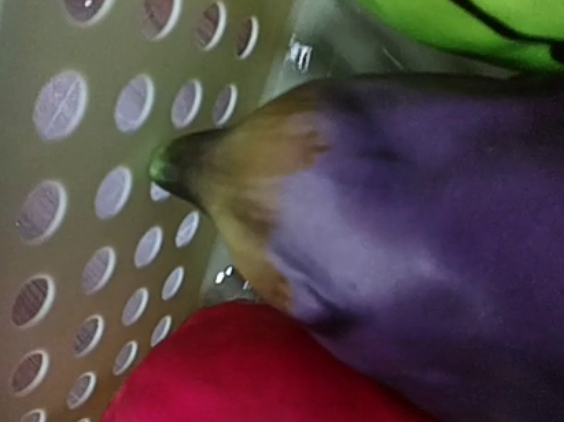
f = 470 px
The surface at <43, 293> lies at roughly 6 cm from the camera.
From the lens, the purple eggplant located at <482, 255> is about 4 cm away.
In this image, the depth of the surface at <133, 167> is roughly 7 cm.
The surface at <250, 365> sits 7 cm from the camera.
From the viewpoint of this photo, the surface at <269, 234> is 5 cm away.
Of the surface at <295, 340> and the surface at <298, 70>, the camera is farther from the surface at <298, 70>.
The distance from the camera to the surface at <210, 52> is 8 cm.
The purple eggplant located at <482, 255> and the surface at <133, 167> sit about 5 cm from each other.
